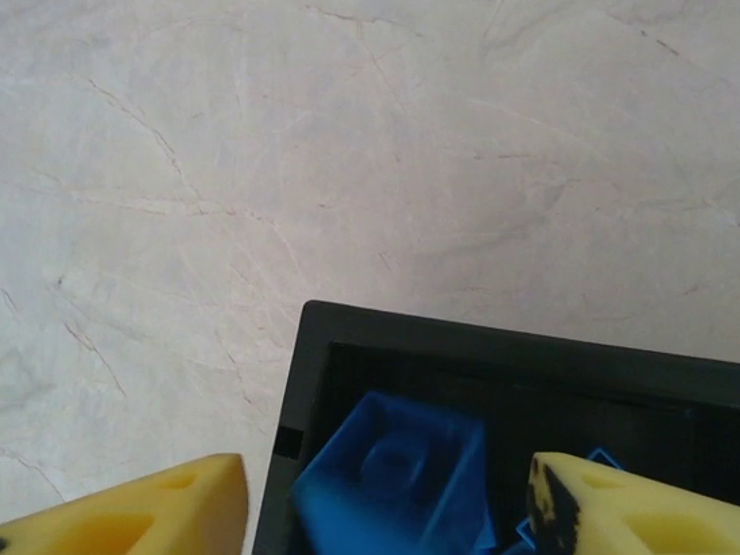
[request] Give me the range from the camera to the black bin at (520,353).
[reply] 117 mm
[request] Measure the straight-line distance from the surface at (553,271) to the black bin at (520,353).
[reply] 85 mm
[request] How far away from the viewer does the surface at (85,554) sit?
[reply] 70 mm
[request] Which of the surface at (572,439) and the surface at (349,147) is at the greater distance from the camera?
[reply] the surface at (349,147)
